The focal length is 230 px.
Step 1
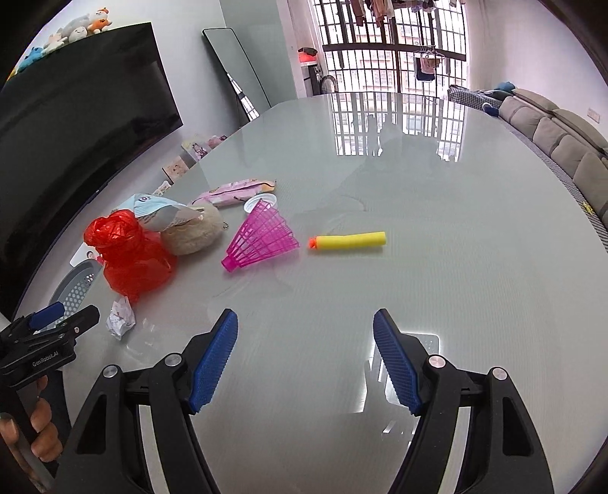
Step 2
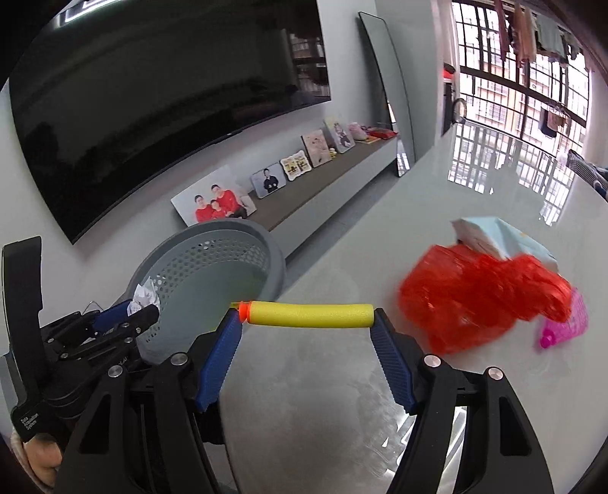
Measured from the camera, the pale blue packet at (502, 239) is 13.1 cm away.
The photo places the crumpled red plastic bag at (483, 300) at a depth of 11.5 cm.
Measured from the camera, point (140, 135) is 54.0 cm away.
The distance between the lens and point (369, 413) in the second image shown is 14.1 cm.
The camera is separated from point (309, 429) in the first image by 11.9 cm.
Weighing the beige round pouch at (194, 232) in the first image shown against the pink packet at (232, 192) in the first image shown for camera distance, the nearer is the beige round pouch.
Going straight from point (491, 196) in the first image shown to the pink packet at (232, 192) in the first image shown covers 35.3 cm.
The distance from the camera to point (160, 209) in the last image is 78.0 cm.
